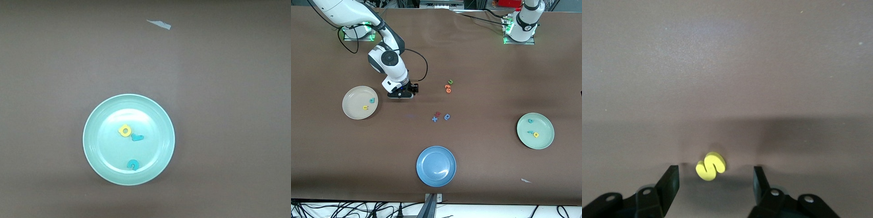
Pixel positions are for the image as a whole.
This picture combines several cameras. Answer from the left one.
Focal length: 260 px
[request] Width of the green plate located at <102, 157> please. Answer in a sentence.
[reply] My estimate is 8 inches.
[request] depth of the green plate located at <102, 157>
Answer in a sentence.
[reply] The depth is 22 inches.
